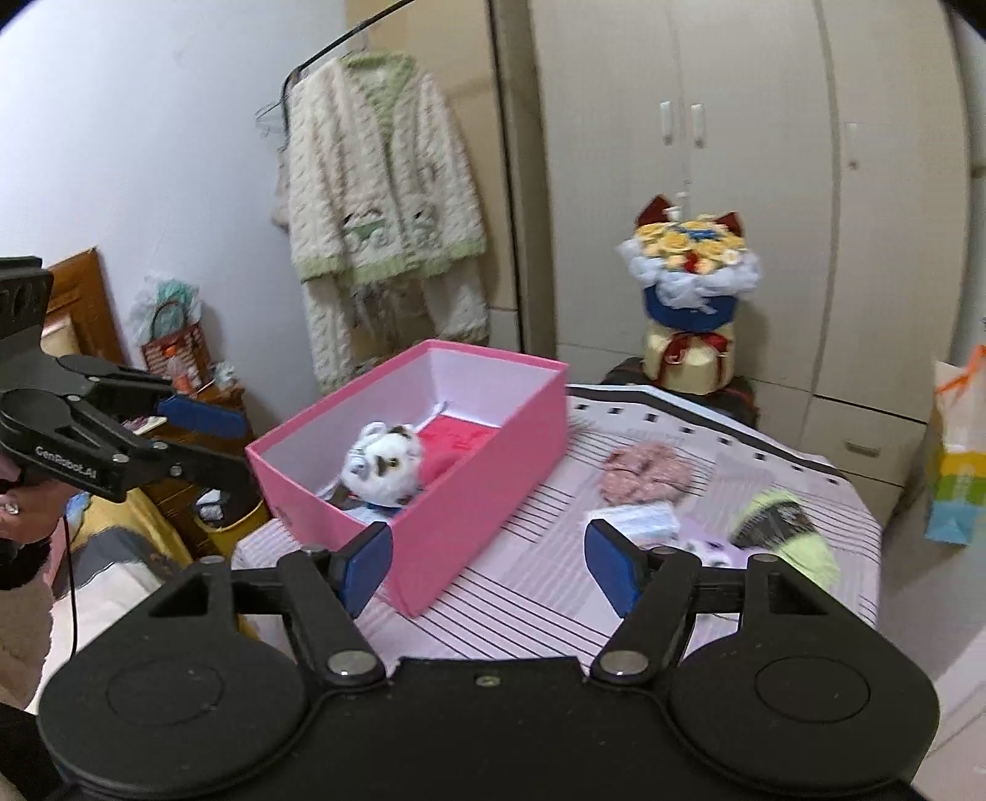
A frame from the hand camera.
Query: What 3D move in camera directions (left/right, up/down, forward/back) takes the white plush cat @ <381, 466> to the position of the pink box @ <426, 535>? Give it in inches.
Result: right by 2.0in, down by 1.9in, back by 3.0in
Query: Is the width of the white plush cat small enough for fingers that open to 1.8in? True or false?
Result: false
